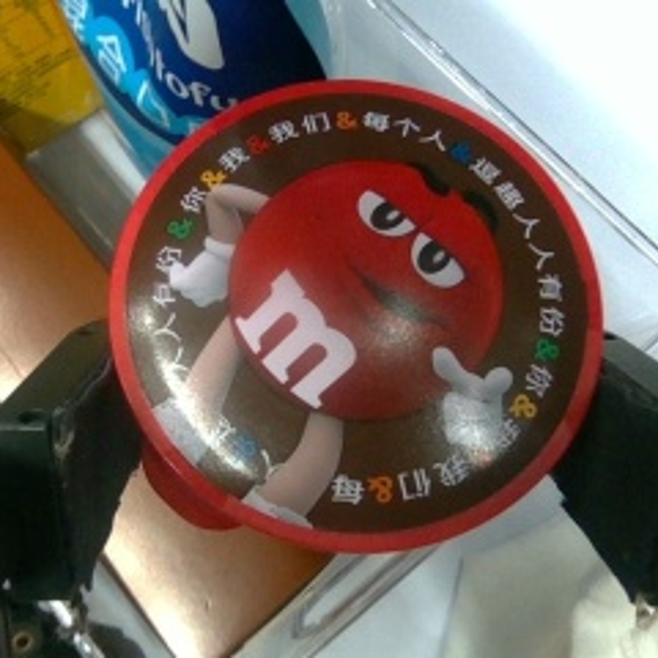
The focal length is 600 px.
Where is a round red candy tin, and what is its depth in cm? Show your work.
Position in the image: (355, 286)
Edge pixels: (111, 316), (599, 316)
Span in the image = 599 - 111 = 488 px
Physical span ≈ 6.4 cm
Distance = focal length × physical span / span in the image = 600 × 6.4 / 488 = 7.9 cm
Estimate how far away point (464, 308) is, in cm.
7.9
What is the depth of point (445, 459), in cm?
7.4
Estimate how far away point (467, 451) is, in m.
0.075
